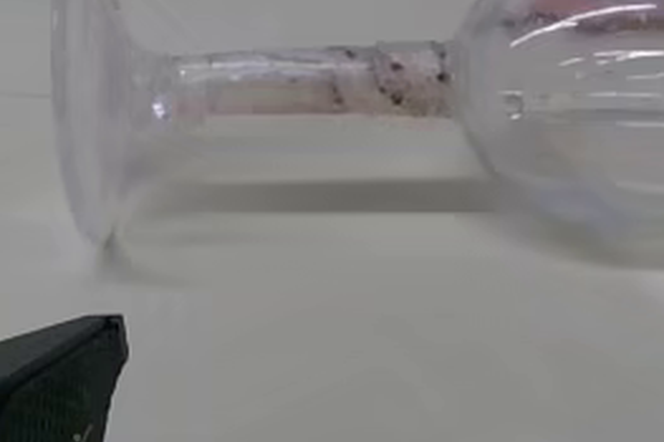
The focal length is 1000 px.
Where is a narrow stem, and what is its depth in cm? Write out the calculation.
Position in the image: (387, 77)
Endpoints: (180, 80), (448, 80)
Apparent span = 448 − 180 = 268 px
True span ≈ 6.0 cm
Distance = focal length × true span ÷ apparent span = 1000 × 6.0 ÷ 268 = 22.4 cm
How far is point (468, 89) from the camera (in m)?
0.225
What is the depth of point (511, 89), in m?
0.222
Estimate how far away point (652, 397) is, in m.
0.186
